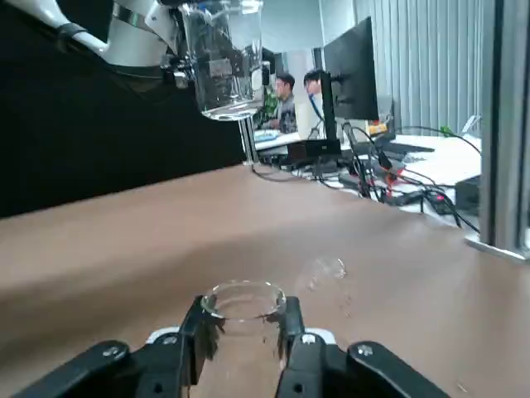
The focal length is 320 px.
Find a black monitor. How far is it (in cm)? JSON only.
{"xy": [349, 55], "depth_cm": 117.0}
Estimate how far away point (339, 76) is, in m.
1.284
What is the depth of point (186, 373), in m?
0.108
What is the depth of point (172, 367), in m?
0.091
